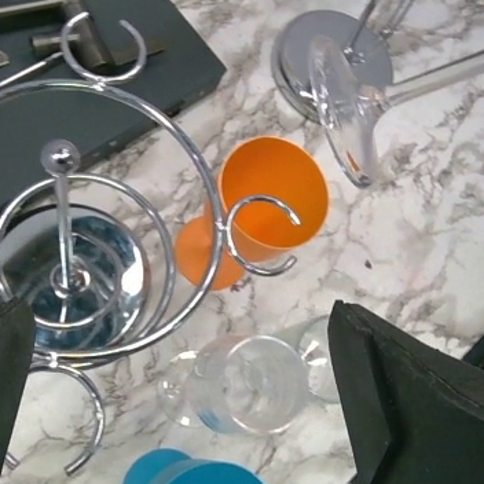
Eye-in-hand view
The orange cup at pixel [271, 165] sits 285 mm from the gripper's fingertips.
